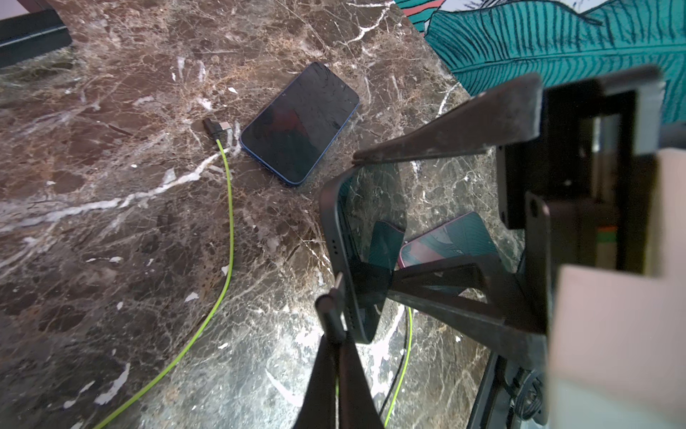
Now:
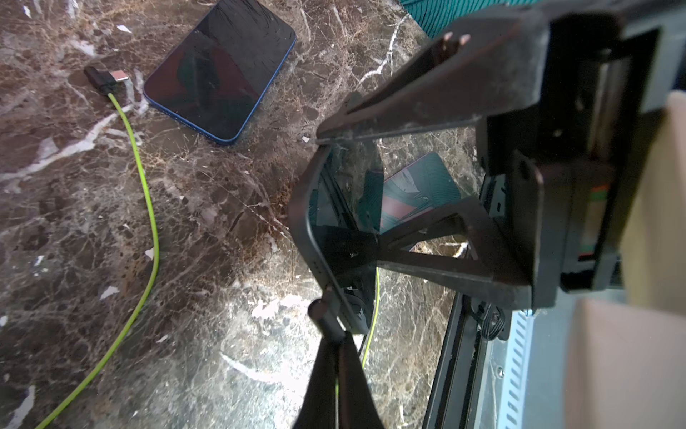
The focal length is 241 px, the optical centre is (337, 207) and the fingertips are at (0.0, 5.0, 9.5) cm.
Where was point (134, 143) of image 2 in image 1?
[228, 178]
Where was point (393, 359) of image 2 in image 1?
[419, 416]
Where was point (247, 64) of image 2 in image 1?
[317, 121]
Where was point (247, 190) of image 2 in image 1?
[304, 226]
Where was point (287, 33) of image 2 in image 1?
[351, 97]
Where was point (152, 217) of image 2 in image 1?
[231, 240]
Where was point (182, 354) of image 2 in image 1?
[236, 363]
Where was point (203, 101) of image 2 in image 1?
[281, 149]
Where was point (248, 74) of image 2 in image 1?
[317, 129]
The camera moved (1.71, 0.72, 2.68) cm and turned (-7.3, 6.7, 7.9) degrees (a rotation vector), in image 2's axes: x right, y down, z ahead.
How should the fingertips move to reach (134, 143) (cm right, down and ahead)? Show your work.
In image 1: (228, 178)
Lens distortion: small
Without the rotation = (228, 178) rotated by (7.3, -6.7, -7.9) degrees = (184, 162)
Shift in x = 184 - 134 = 50 px
Pixels from centre = 184 - 337 = -153 px
Depth = (focal length * move right - pixels from centre * move ahead) / shift = (241 * 1.71 - (-153) * 2.68) / 50 = (412.11 - (-410.04)) / 50 = 822.15 / 50 = 16.4 cm
Right of the camera ~ -13.8 cm
Down from the camera ~ -4.1 cm
Offset = (right, down, depth) - fingertips = (-13.8, -4.1, 16.4) - (0.0, 5.0, 9.5) = (-13.8, -9.1, 6.9) cm
Would the fingertips close on that exact spot? no
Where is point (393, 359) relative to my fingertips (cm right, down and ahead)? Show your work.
In image 1: (419, 416)
Lens distortion: small, but non-square pixels can throw off triangulation
Depth by eye ~ 21.6 cm
Right of the camera ~ 5.1 cm
Down from the camera ~ 12.8 cm
Offset = (right, down, depth) - fingertips = (5.1, 12.8, 21.6) - (0.0, 5.0, 9.5) = (5.1, 7.8, 12.1) cm
Would the fingertips close on that exact spot? no
